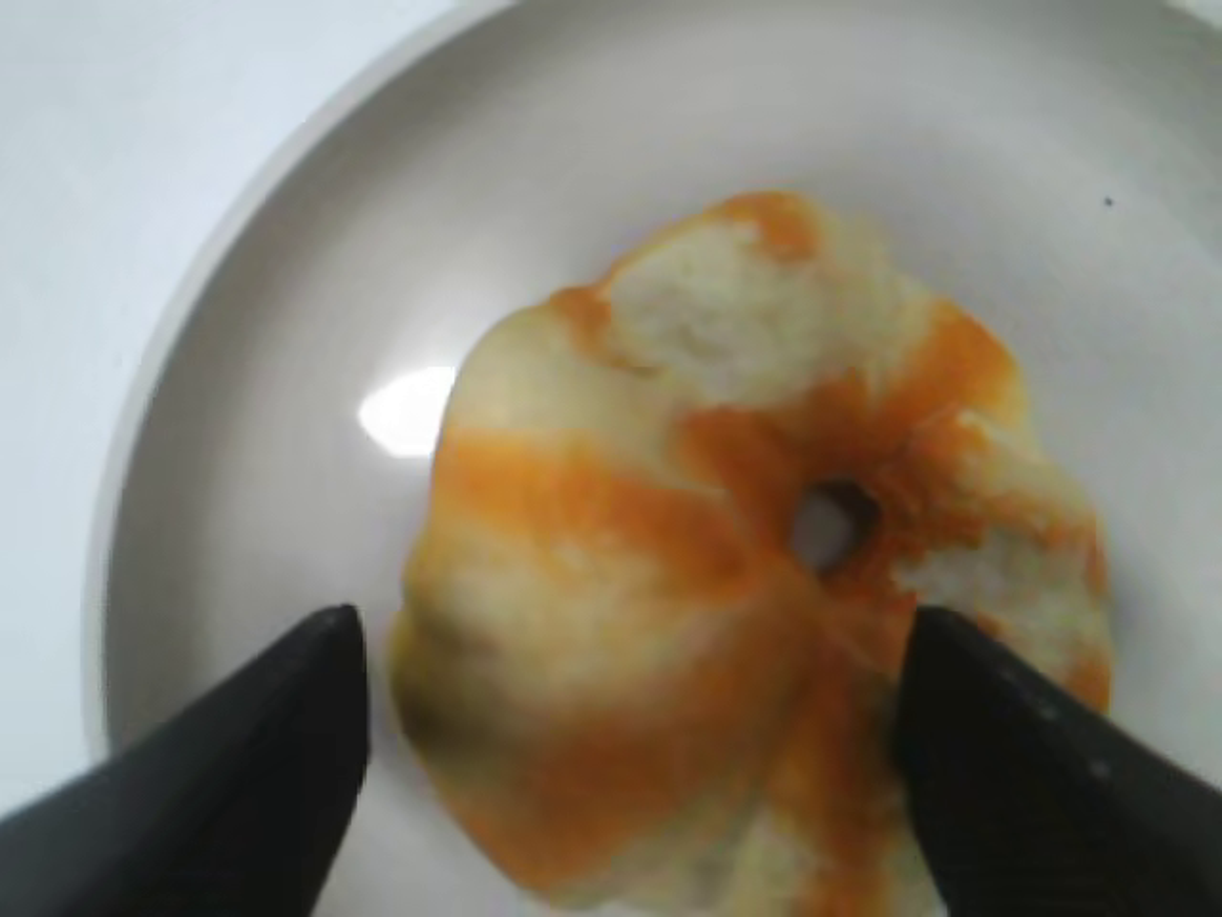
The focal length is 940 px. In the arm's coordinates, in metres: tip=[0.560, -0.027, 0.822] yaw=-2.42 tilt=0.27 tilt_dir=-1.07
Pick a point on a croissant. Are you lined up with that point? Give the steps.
Croissant: at (726, 554)
Spot straight below the gripper: (628, 674)
Error right in the picture ≈ 0.012 m
Error up in the picture ≈ 0.015 m
Picture right, in the arm's axes = (cos(yaw), sin(yaw)) = (cos(-2.42), sin(-2.42)) = (-0.751, -0.661)
Picture up, in the arm's axes = (-sin(yaw), cos(yaw)) = (0.661, -0.751)
Move = error right × picture right + error up × picture up = 0.012 × (-0.751, -0.661) + 0.015 × (0.661, -0.751) = (0.001, -0.019) m
Goal = tip + move = (0.560, -0.027) + (0.001, -0.019) = (0.561, -0.046) m
Distance to move = √(0.001² + (-0.019)²) = 0.019 m
Lined up (within 0.02 m)? 0.019 < 0.02, so yes
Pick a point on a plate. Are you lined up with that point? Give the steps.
Plate: at (270, 383)
Spot straight below the gripper: (628, 674)
Error right in the picture ≈ -0.054 m
Error up in the picture ≈ 0.036 m
Picture right, in the arm's axes = (cos(yaw), sin(yaw)) = (cos(-2.42), sin(-2.42)) = (-0.751, -0.661)
Picture up, in the arm's axes = (-sin(yaw), cos(yaw)) = (0.661, -0.751)
Move = error right × picture right + error up × picture up = -0.054 × (-0.751, -0.661) + 0.036 × (0.661, -0.751) = (0.064, 0.009) m
Goal = tip + move = (0.560, -0.027) + (0.064, 0.009) = (0.624, -0.018) m
Distance to move = √(0.064² + 0.009²) = 0.065 m
Lined up (within 0.02 m)? 0.065 ≥ 0.02, so no
